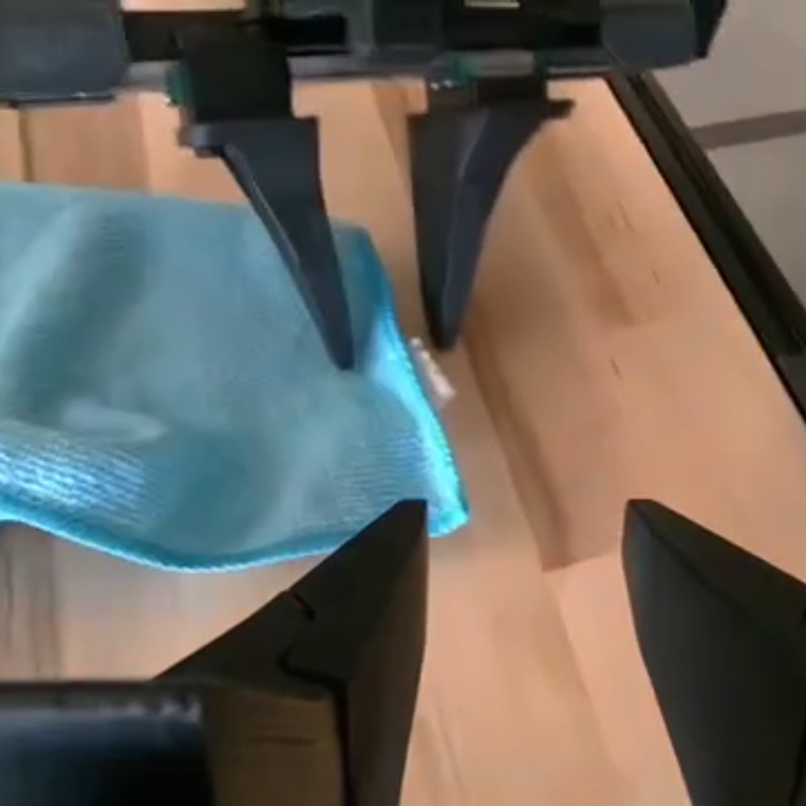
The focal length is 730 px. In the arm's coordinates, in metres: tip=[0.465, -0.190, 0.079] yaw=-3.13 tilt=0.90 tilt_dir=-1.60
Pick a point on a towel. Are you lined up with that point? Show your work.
Towel: at (41, 361)
Going straight down, the gripper lands at: (497, 660)
Offset right in the image ≈ -0.126 m
Offset up in the image ≈ 0.075 m
Image right, in the arm's axes = (cos(yaw), sin(yaw)) = (cos(-3.13), sin(-3.13)) = (-1.000, -0.012)
Image up, in the arm's axes = (-sin(yaw), cos(yaw)) = (0.012, -1.000)
Move = offset right × image right + offset up × image up = -0.126 × (-1.000, -0.012) + 0.075 × (0.012, -1.000) = (0.127, -0.073) m
Goal = tip + move = (0.465, -0.190) + (0.127, -0.073) = (0.592, -0.263) m
Distance to move = √(0.127² + (-0.073)²) = 0.146 m
Lined up (within 0.02 m)? 0.146 ≥ 0.02, so no
